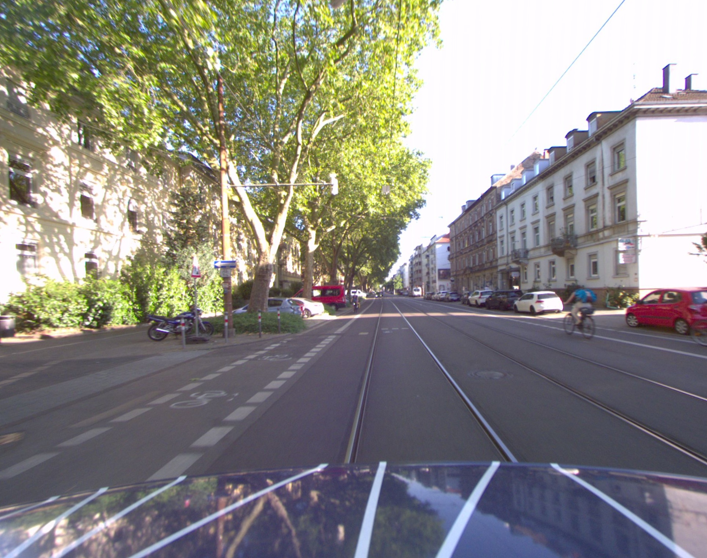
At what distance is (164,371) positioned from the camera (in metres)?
8.50

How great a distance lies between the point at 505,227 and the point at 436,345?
3561cm

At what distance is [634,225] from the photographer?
19.2m

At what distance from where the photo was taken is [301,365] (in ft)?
26.0

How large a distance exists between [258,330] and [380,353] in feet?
22.0

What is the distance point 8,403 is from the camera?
630 centimetres

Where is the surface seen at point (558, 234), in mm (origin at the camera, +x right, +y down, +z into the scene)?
(18297, -3915, 28198)

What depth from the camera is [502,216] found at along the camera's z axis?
41144 millimetres

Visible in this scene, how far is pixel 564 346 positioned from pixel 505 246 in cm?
3453

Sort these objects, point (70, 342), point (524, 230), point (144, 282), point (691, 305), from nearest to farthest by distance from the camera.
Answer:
point (691, 305) → point (70, 342) → point (144, 282) → point (524, 230)

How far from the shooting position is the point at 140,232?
24.5 m

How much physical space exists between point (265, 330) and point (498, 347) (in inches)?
358

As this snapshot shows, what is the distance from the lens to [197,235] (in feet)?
80.3

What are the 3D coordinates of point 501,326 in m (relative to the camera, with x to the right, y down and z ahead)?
(6.64, 2.12, 14.16)

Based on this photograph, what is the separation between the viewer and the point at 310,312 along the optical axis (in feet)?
75.6

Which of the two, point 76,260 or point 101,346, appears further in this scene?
point 76,260

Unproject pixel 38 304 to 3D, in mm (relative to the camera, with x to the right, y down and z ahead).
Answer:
(-12210, 1070, 14325)

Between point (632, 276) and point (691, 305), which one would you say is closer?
point (691, 305)

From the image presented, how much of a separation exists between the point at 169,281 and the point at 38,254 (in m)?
5.63

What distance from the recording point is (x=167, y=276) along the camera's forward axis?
22.4 m

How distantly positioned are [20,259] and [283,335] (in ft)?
42.7

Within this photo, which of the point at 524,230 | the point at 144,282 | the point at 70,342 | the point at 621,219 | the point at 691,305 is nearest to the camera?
the point at 691,305
